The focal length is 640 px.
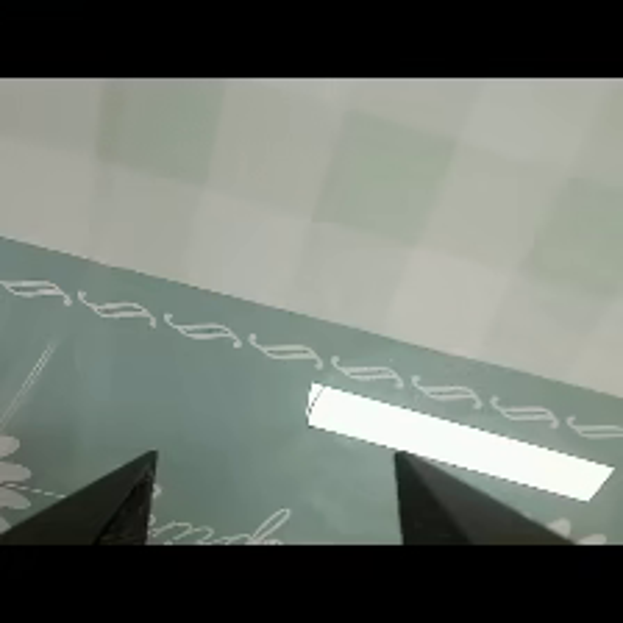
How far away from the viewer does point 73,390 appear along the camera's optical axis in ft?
0.968

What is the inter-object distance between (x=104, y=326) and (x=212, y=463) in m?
0.087

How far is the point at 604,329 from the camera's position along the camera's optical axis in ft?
0.850

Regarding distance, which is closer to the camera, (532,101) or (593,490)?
(532,101)

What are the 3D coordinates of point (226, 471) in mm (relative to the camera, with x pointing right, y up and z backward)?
(-22, -62, -314)

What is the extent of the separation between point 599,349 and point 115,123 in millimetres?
211

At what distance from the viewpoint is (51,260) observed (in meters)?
0.262

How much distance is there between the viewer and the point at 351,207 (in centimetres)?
24.0

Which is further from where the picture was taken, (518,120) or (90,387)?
(90,387)

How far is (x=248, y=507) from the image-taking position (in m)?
0.326

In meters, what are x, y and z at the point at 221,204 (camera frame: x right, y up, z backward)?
(-0.019, 0.054, -0.244)

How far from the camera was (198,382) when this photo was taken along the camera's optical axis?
0.947ft

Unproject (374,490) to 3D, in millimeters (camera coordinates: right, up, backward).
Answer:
(51, -71, -314)

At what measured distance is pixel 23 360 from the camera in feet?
0.943

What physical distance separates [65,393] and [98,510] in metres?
0.159

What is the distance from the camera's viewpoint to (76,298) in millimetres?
271

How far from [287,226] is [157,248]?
5.4 centimetres

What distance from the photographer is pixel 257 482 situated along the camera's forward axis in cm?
31.7

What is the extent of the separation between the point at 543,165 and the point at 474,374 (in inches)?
3.56
